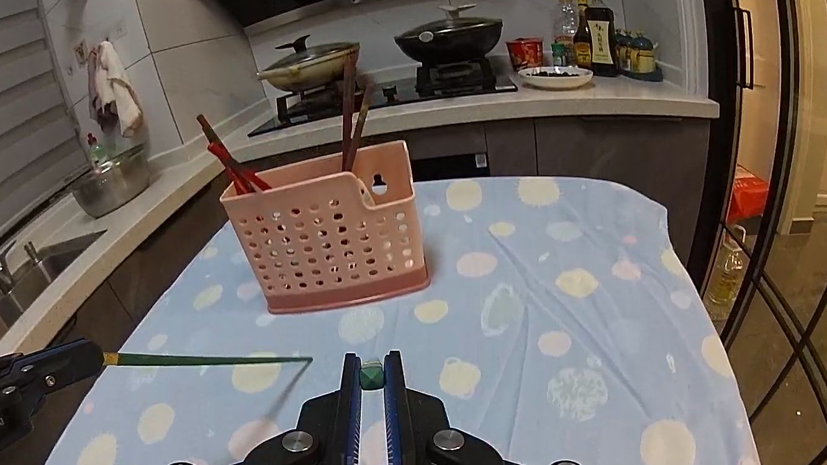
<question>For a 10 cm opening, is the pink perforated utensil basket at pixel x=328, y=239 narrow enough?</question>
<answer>Nope</answer>
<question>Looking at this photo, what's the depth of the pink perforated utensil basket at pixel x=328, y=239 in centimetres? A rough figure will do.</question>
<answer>I'd say 37 cm.</answer>
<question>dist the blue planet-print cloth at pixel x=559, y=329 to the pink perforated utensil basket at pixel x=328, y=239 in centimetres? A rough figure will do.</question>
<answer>Straight line: 23 cm.</answer>
